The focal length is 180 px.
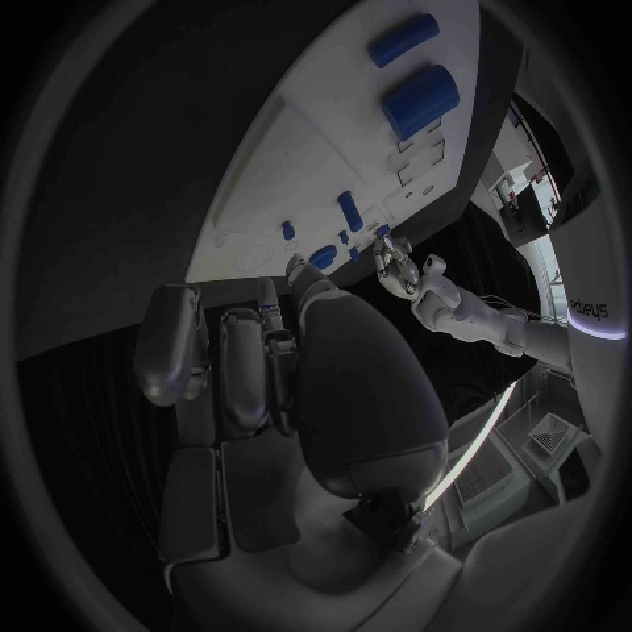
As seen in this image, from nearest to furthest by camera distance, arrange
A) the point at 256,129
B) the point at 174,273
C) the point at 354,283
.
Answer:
the point at 256,129 → the point at 174,273 → the point at 354,283

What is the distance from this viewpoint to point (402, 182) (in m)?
0.18

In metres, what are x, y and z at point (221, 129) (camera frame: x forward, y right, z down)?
(0.088, -0.063, -0.104)

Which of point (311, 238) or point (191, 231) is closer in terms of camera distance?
point (191, 231)

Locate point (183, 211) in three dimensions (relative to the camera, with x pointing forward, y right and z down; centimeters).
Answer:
(12.6, -11.7, -7.7)

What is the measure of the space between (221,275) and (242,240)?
0.07 meters

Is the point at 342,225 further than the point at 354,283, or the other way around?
the point at 354,283

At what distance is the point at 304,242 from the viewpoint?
0.28m

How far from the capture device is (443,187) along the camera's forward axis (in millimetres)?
265

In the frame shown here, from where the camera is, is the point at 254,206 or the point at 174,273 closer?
the point at 254,206

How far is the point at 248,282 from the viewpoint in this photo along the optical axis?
1.066 ft

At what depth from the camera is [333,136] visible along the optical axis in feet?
0.40

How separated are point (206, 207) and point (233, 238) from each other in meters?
0.05

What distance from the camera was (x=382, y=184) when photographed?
0.702 feet

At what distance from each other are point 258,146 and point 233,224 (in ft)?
0.23

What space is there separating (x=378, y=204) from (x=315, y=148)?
0.18 m

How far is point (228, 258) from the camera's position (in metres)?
0.22

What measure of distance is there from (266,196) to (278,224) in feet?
0.14

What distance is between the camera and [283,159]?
11.4cm

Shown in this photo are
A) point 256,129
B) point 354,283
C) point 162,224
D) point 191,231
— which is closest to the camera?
point 256,129

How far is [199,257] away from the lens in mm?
185

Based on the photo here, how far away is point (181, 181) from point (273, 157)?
76 mm

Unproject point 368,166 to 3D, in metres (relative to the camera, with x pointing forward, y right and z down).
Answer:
(0.172, 0.066, -0.139)
